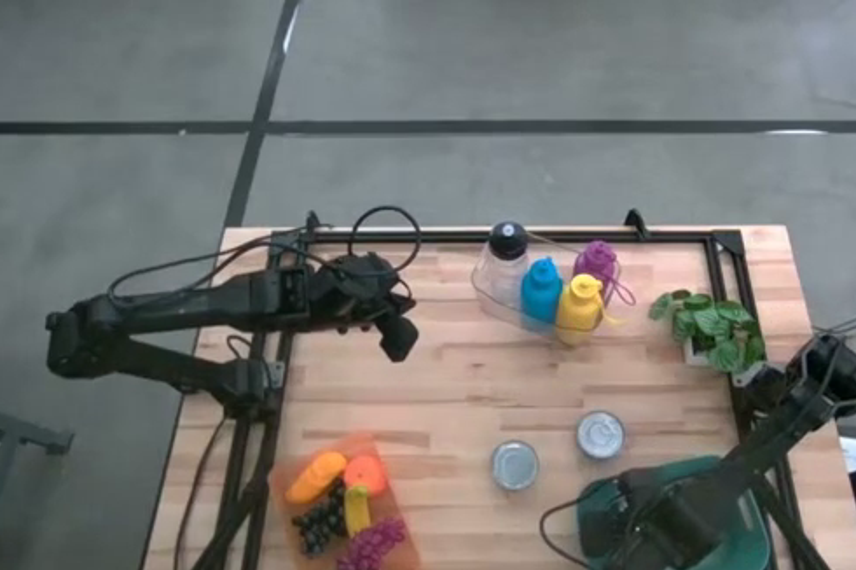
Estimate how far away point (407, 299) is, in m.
0.89
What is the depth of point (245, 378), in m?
0.90
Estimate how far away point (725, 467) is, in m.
0.64
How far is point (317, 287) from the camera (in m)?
0.69
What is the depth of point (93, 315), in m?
0.66
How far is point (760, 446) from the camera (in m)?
0.63
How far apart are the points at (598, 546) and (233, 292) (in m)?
0.59
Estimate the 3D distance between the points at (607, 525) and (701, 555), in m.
0.17
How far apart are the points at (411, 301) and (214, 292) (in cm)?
29.4
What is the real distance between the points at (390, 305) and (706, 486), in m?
0.49
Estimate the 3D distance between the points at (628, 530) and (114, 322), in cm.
72.1
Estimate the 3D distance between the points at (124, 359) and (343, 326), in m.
0.29
